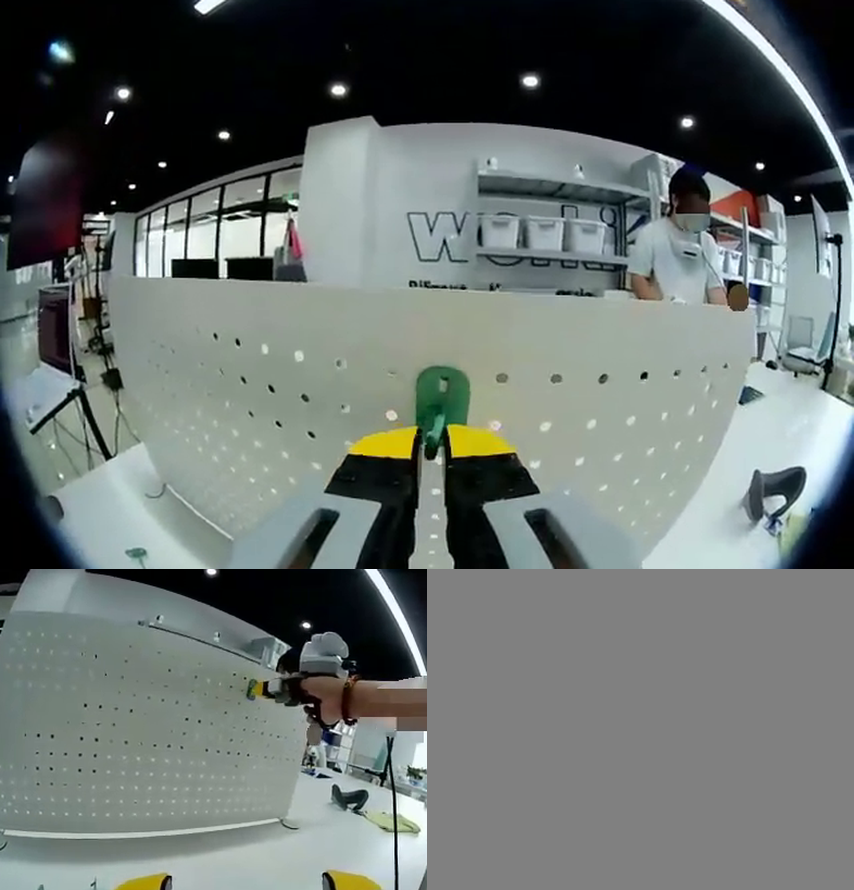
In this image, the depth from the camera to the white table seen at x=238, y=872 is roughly 33 cm.
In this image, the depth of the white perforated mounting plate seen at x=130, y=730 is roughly 37 cm.
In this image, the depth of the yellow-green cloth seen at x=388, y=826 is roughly 59 cm.
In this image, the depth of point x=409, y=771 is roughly 280 cm.
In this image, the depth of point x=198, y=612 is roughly 292 cm.
